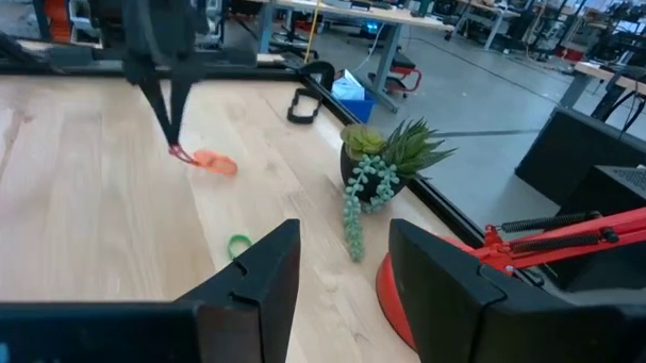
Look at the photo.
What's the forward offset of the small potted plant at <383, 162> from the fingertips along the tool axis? The small potted plant at <383, 162> is 29.6 centimeters ahead.
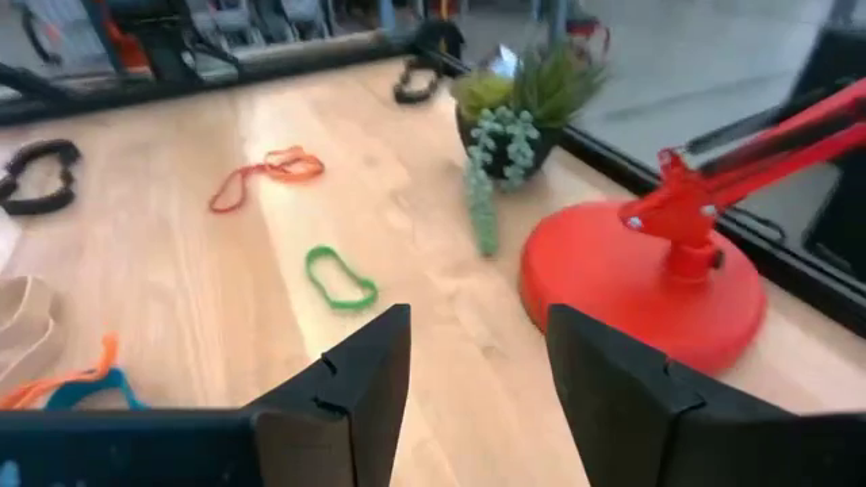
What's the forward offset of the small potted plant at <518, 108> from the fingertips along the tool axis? The small potted plant at <518, 108> is 27.3 centimeters ahead.
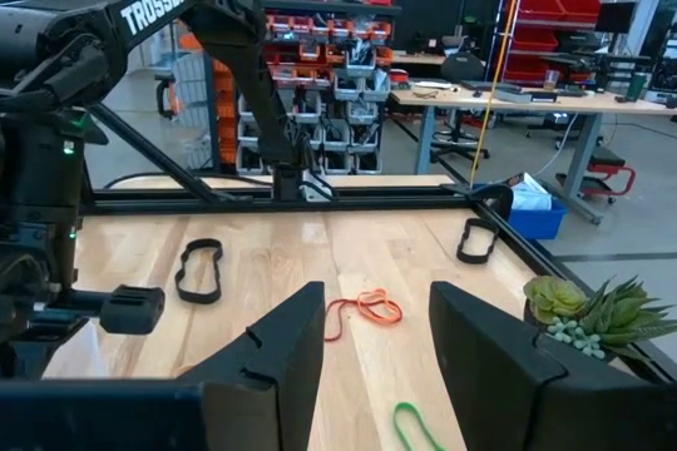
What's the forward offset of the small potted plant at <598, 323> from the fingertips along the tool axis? The small potted plant at <598, 323> is 23.3 centimeters ahead.
